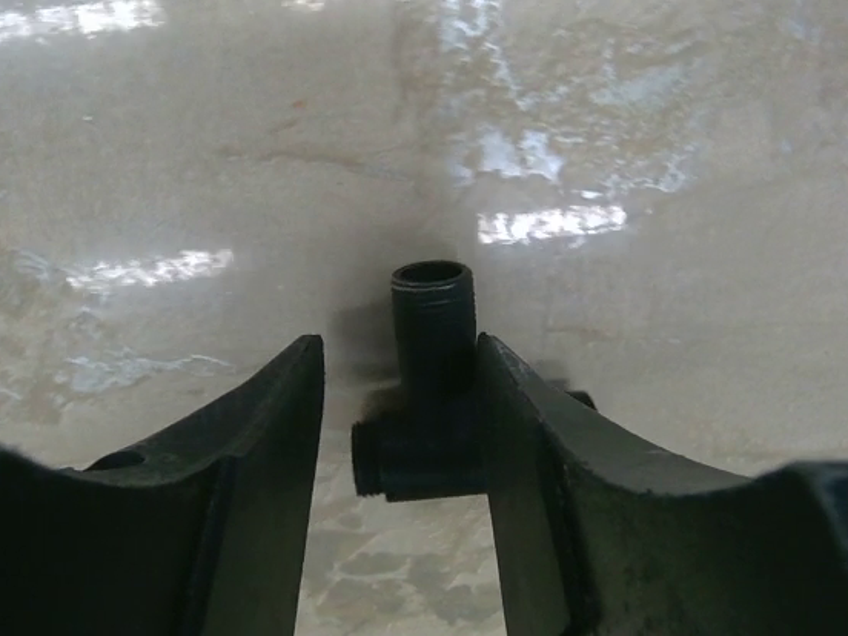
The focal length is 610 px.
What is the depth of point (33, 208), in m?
0.146
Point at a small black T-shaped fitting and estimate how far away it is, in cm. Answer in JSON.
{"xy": [417, 452], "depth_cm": 15.3}
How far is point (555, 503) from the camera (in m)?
0.070
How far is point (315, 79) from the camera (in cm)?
14.0
